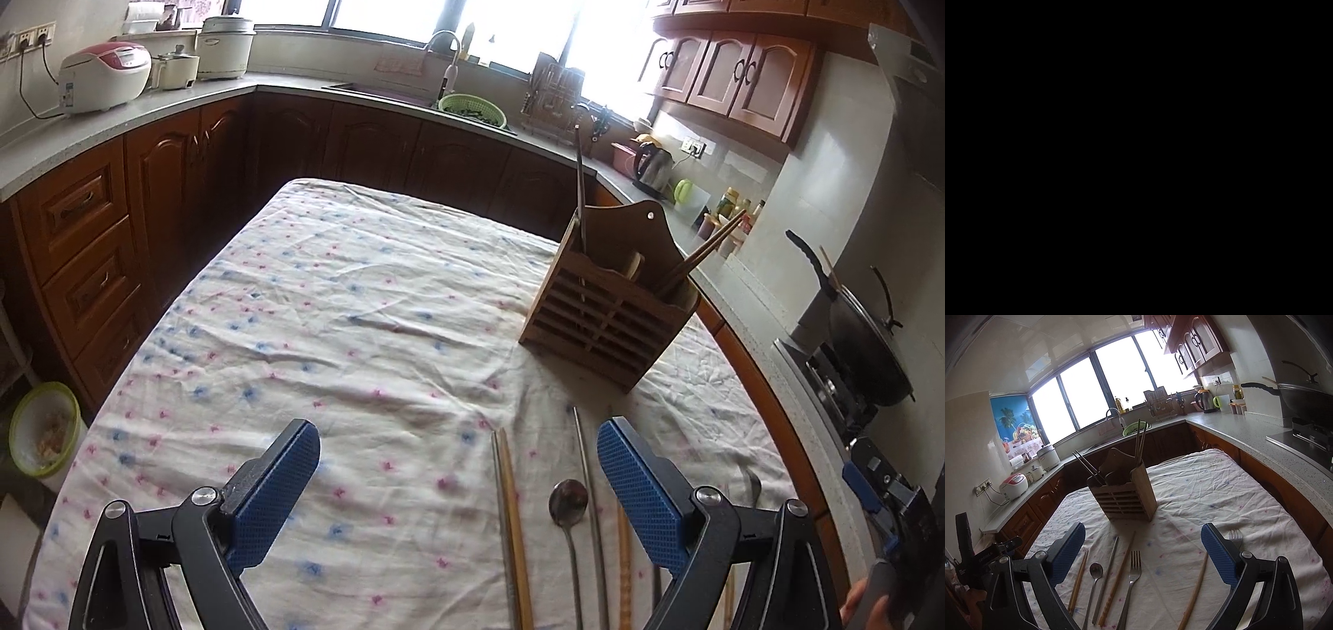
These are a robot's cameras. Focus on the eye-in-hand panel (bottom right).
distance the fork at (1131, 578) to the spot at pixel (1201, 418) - 1.20 metres.
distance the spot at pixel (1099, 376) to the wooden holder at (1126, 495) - 2.20 metres.
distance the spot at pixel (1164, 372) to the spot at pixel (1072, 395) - 1.45 metres.
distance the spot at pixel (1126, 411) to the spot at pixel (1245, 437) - 1.68 metres.
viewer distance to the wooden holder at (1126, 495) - 0.35 metres.
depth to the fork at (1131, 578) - 0.24 metres.
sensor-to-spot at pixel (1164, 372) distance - 1.70 metres.
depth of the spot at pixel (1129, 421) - 1.84 metres.
